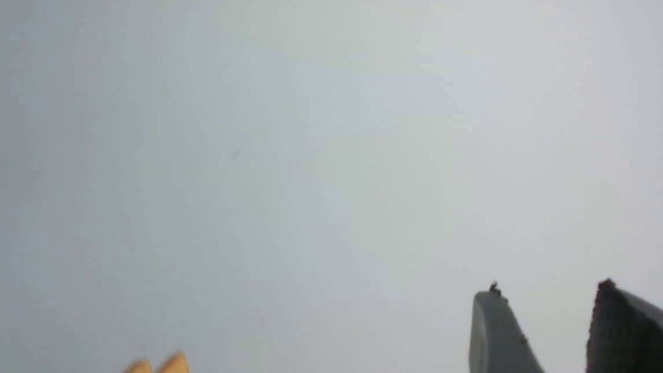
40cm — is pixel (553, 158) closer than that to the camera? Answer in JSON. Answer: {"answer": false}
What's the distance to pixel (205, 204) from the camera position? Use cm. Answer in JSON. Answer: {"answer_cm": 75.6}
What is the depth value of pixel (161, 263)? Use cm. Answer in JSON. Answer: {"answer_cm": 77.6}
